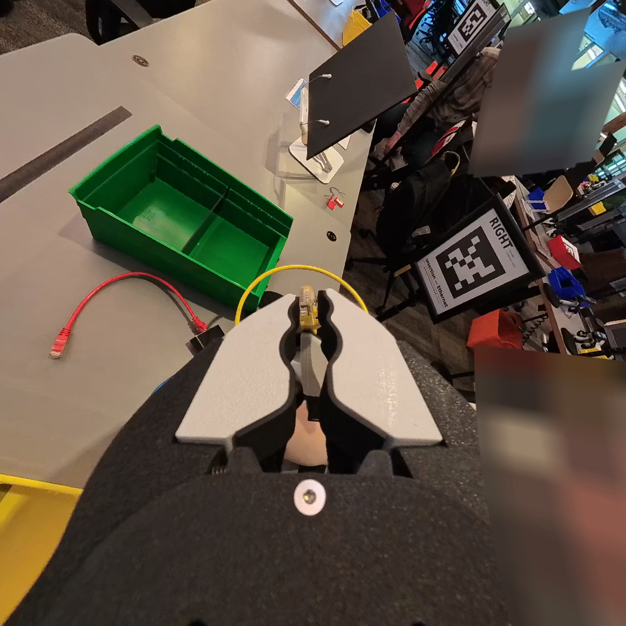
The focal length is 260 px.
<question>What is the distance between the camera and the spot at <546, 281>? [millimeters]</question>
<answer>About 1932 millimeters</answer>
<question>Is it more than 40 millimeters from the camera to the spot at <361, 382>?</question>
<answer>Yes</answer>
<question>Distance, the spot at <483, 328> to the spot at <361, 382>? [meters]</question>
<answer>About 2.630 meters</answer>
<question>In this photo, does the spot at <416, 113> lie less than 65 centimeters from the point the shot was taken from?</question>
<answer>No</answer>
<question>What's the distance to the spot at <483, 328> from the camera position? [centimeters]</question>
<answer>About 226.6 centimeters</answer>
